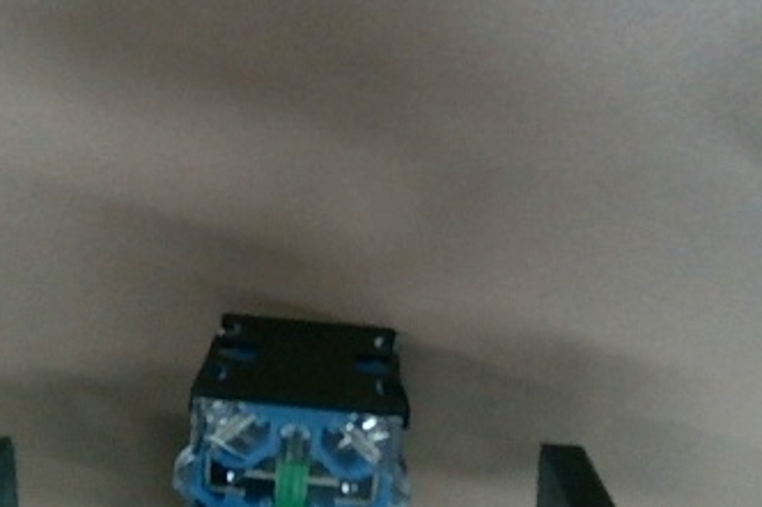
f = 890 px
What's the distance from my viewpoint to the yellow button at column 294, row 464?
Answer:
13.9cm
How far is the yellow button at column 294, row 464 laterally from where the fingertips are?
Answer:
0.3cm to the right
